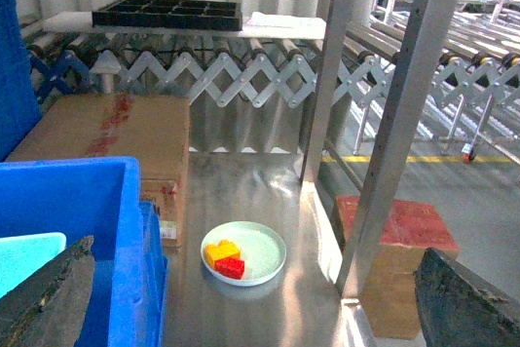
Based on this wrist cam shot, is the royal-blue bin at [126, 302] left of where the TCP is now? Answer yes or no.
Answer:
yes
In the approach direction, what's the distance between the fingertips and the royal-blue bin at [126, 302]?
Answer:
13.6 cm
